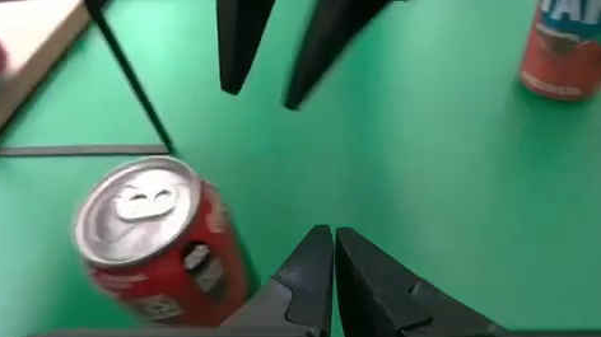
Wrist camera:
| lens-to-point at column 220, row 26 distance | 0.169 m |
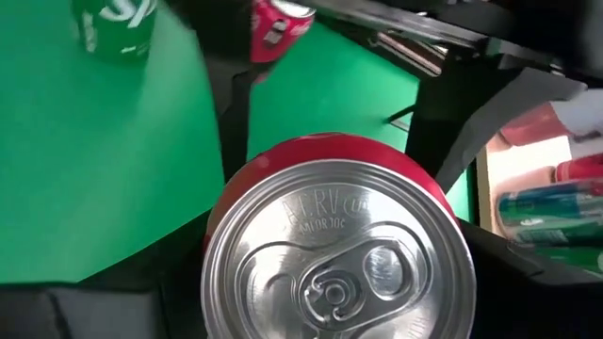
| lens-to-point at column 240, row 226 distance | 0.067 m |
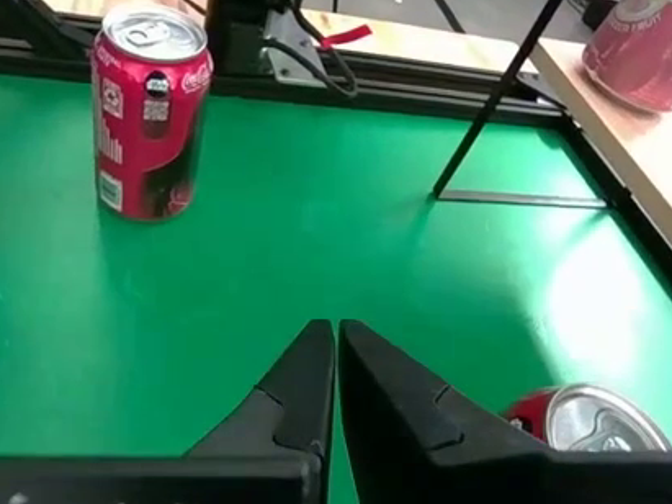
| lens-to-point at column 532, row 226 distance | 0.474 m |
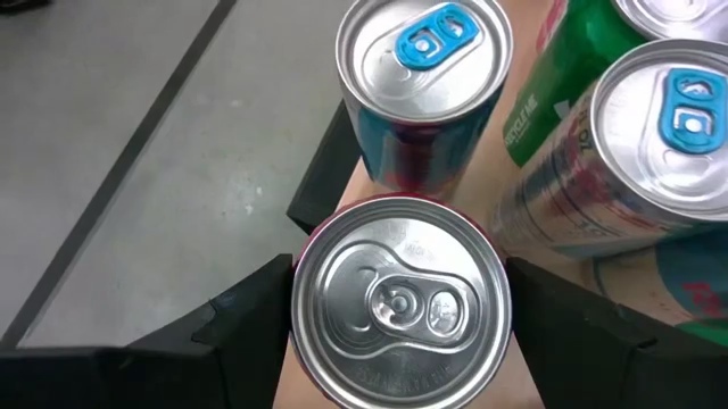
| lens-to-point at column 52, row 132 distance | 1.446 m |
